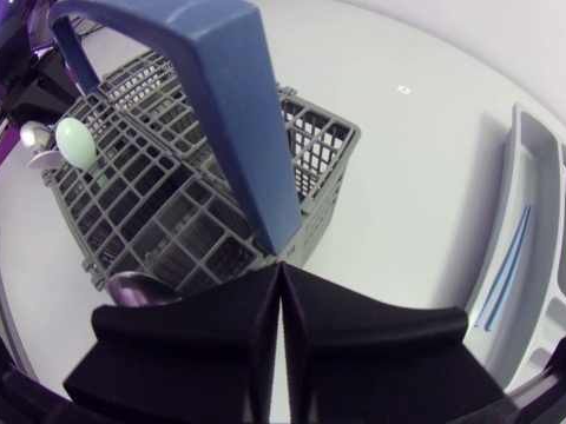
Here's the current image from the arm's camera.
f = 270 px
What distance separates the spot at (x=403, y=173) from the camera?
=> Maybe 26.2 cm.
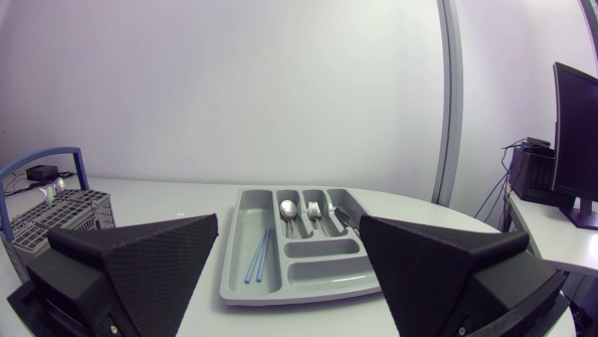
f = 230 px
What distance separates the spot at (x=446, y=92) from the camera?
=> Maybe 58.5 cm.
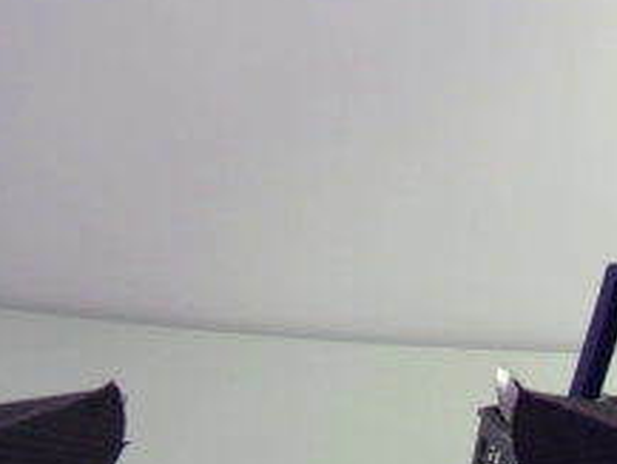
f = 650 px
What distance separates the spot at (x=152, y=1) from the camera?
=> Maybe 72.6 cm.
